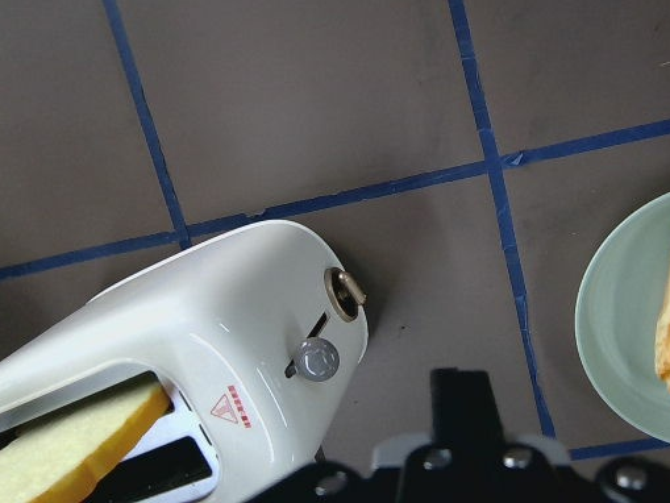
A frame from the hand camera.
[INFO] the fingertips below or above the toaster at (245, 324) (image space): below
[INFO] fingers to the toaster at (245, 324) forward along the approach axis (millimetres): 159
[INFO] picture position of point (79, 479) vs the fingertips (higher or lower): lower
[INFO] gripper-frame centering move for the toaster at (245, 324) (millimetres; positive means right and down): (-101, 29)
